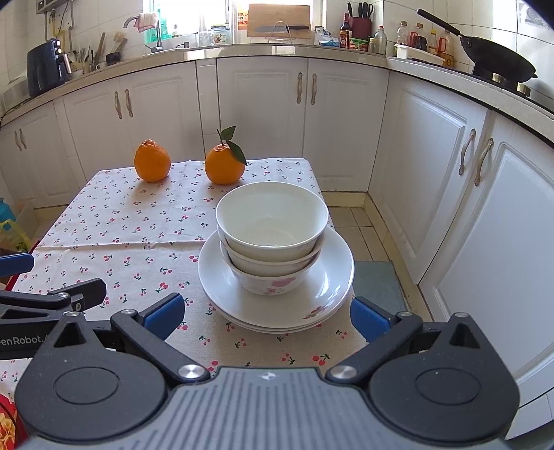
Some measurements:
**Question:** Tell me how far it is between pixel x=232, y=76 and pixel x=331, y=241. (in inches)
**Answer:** 37.0 in

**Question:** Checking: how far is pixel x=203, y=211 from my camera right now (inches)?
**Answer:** 17.6 in

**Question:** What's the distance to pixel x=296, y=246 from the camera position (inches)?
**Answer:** 8.5 in

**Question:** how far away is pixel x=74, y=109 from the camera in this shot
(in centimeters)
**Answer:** 91.5 cm

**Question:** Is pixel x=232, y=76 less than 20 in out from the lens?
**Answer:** No

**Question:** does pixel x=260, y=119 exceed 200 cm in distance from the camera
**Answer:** No

